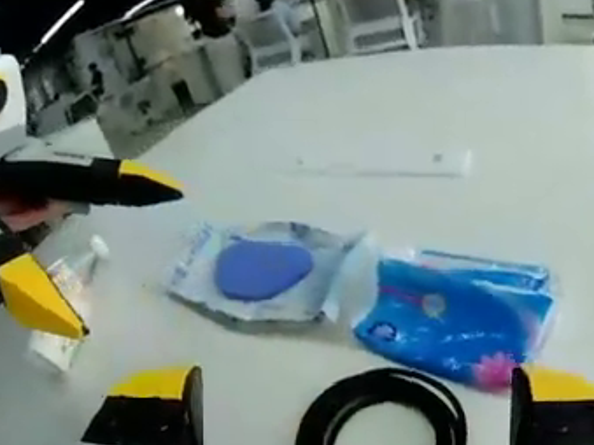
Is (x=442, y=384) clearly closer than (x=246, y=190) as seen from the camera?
Yes

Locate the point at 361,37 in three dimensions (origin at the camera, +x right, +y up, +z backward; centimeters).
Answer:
(43.2, 131.5, -237.3)

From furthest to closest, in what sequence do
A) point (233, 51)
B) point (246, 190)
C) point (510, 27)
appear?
point (233, 51) > point (510, 27) > point (246, 190)

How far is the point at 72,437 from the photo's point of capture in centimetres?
26.2

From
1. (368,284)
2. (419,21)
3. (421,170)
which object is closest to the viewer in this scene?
(368,284)

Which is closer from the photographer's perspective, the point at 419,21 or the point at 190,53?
the point at 419,21

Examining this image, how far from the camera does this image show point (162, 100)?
458.3cm

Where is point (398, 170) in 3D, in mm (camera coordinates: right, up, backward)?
(123, 63, -435)

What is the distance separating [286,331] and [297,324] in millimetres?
11

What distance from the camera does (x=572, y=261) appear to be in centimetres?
24.3

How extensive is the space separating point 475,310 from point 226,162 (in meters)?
0.494

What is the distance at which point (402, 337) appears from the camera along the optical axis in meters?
0.250

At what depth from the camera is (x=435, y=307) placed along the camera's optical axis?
251 mm

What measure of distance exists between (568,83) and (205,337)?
0.674m

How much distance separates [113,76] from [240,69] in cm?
261.3

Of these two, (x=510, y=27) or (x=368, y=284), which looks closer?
(x=368, y=284)

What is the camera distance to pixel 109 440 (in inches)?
2.61

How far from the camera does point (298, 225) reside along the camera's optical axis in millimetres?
396

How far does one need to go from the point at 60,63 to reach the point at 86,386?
5.543 meters

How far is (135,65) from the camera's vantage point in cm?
478.2

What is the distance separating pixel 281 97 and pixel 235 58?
9.592ft

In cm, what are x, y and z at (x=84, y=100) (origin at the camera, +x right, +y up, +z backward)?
(-303.2, 162.7, -438.4)

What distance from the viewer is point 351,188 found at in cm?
43.6
